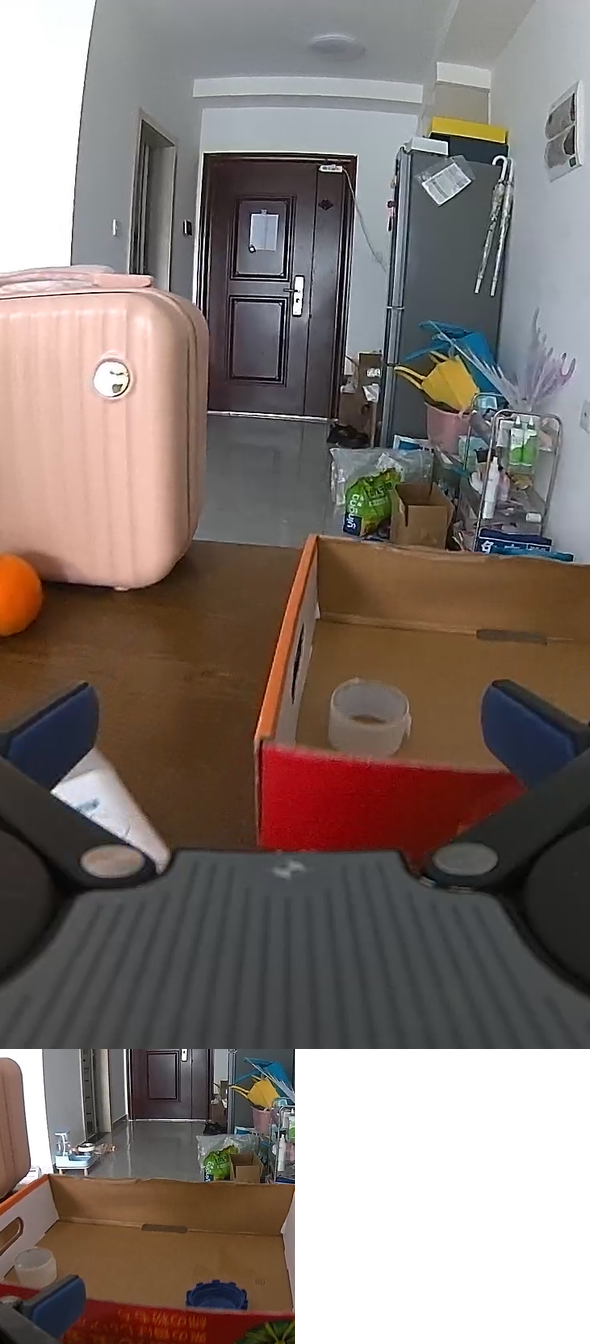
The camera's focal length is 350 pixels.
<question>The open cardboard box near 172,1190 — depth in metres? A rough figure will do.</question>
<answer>Close to 0.4 m.</answer>
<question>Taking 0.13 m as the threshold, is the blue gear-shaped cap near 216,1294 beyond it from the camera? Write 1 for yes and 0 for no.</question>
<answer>1</answer>
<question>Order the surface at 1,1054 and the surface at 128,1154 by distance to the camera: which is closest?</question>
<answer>I'd say the surface at 1,1054.</answer>
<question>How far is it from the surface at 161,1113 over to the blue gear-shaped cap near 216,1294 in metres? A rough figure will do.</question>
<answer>Straight line: 4.7 m.</answer>
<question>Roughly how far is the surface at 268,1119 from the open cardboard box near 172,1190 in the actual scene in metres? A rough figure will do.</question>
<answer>Around 2.2 m.</answer>
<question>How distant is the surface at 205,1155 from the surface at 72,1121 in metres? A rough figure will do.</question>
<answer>Estimated: 1.4 m.</answer>
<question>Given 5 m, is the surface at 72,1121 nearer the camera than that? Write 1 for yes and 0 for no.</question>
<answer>1</answer>
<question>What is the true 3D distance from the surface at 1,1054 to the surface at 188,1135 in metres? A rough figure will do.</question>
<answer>About 2.3 m apart.</answer>
